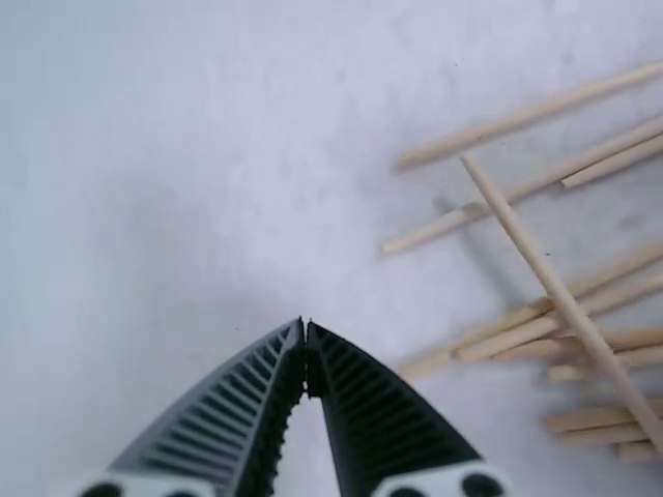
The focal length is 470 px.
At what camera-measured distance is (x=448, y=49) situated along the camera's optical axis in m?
0.186

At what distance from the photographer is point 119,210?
0.215 m

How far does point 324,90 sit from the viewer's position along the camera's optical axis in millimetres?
197

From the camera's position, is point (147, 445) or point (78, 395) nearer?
point (147, 445)

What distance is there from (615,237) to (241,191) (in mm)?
141

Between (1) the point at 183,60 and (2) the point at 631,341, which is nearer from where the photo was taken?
(2) the point at 631,341

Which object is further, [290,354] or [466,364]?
[466,364]

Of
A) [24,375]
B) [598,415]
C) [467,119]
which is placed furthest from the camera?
[24,375]

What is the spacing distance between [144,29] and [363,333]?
0.604 feet

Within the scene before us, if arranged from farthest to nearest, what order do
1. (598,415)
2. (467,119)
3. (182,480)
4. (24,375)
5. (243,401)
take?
(24,375)
(467,119)
(598,415)
(243,401)
(182,480)

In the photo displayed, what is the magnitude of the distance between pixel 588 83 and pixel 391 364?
123mm

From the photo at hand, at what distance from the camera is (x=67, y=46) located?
0.803 ft

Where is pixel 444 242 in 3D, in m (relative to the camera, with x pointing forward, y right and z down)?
(0.169, 0.041, -0.003)

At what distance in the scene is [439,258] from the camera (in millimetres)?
171

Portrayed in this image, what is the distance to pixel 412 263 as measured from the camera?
0.173 meters

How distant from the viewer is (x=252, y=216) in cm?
19.6

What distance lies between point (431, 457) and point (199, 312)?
13.2 centimetres

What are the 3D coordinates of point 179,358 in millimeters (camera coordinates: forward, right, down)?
(191, -62, 44)

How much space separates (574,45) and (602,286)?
0.293ft

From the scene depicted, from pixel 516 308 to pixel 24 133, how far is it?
24.9cm

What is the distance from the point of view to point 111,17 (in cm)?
24.0

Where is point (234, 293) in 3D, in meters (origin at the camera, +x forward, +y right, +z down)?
(0.191, -0.040, 0.018)

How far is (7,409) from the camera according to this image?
8.26 inches
